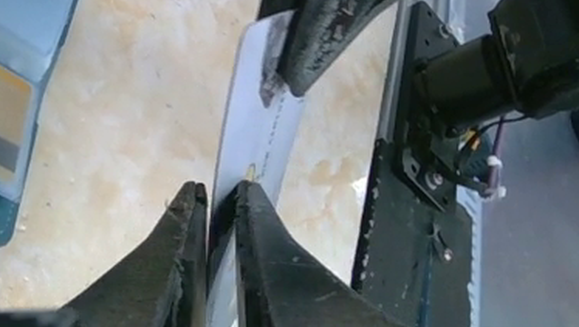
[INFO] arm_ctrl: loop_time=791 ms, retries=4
The surface at (395, 20) — depth (millimeters)? A rough figure will do. Answer in JSON.

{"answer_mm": 572}

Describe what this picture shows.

Dark gripper fingers reach in from the bottom around a thin pale strip, with another dark gripper part touching the strip at the top, a stained cream surface behind, a blue plastic object on the left and black machinery on the right.

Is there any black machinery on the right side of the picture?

Yes, there is black machinery on the right side.

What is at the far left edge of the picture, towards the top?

It is part of a blue plastic object with a tan and grey patch on it.

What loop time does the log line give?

791 ms

Order the surface at (338, 121) and the point at (254, 112) by distance to the camera: which is closest? Answer in JSON.

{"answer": "point at (254, 112)"}

